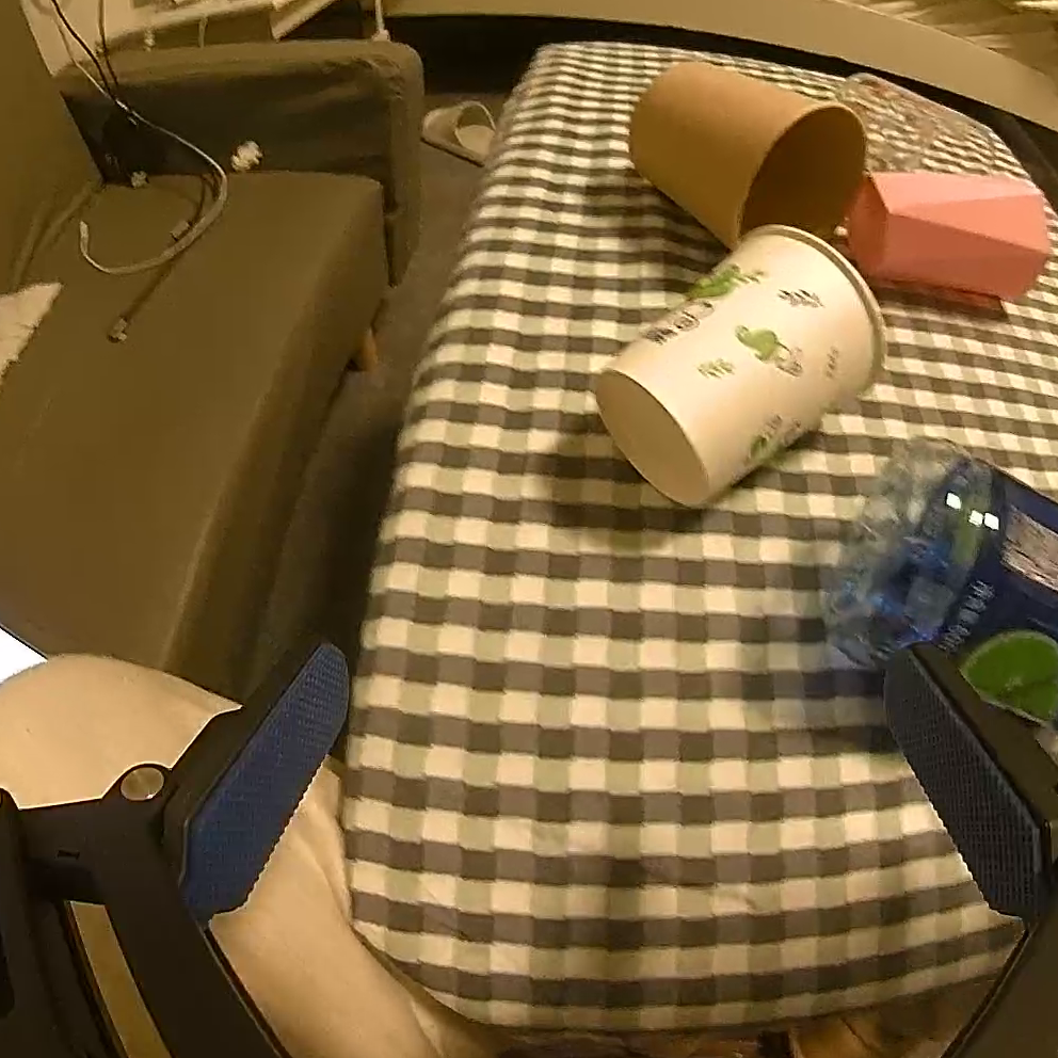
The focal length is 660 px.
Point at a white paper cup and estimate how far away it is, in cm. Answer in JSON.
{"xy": [778, 337], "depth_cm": 18.9}
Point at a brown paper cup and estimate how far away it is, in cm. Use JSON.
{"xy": [748, 154], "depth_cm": 23.7}
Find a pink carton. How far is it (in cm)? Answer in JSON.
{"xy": [914, 226], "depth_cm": 26.5}
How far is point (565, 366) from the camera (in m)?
0.251
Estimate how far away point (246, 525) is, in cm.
48.9
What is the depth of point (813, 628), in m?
0.199
